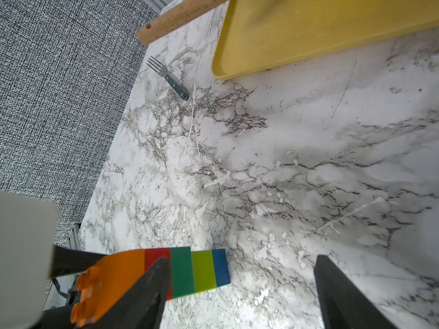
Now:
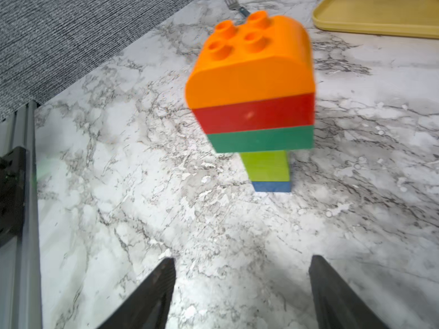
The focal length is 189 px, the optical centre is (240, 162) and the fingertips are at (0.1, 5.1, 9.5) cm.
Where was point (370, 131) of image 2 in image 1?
[273, 200]
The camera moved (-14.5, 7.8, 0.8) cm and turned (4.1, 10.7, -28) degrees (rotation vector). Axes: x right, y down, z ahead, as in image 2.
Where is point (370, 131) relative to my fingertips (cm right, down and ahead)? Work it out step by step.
Match in image 1: (273, 200)
Lens distortion: small
Corrected for the turn = (273, 200) rotated by (-4.1, -10.7, 28) degrees = (214, 216)
Parallax in x = 214 − 370 = -156 px
Pixels from centre = 214 − 240 = -26 px
Depth = (focal length × move right − pixels from centre × move ahead) / parallax = (189 × (-14.5) − (-26) × 0.8) / (-156) = (-2740.5 − (-20.8)) / (-156) = -2719.7 / (-156) = 17.4 cm
Right of the camera ≈ 12.0 cm
Down from the camera ≈ -2.7 cm
Offset = (right, down, depth) − fingertips = (12.0, -2.7, 17.4) − (0.1, 5.1, 9.5) = (11.9, -7.8, 7.9) cm
Would the fingertips close on that exact spot? no
